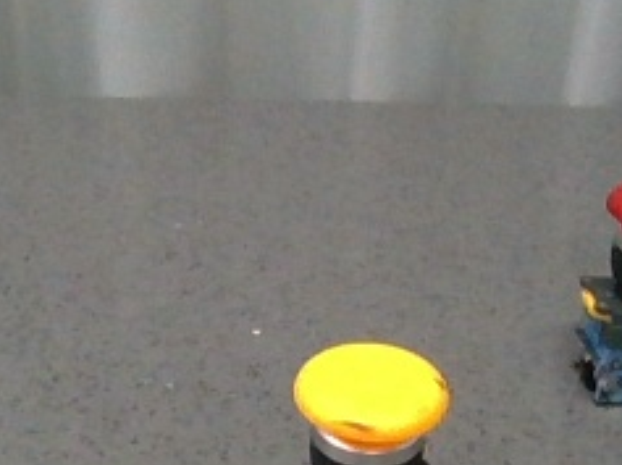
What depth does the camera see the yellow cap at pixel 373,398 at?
10 in, roughly.
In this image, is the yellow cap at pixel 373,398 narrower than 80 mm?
yes
